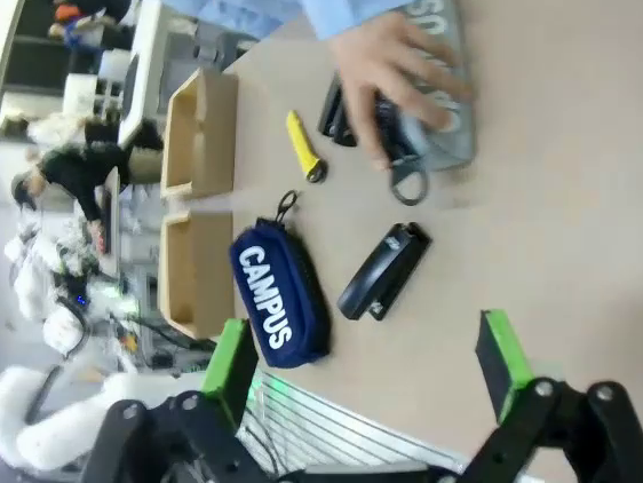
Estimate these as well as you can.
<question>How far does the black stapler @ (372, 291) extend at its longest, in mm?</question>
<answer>118 millimetres</answer>
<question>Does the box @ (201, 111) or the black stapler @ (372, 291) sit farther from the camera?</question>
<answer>the box</answer>
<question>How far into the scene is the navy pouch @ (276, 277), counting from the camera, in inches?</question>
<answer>22.3 inches</answer>
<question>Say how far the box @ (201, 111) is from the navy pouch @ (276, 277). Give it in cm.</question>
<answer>38.6 centimetres</answer>
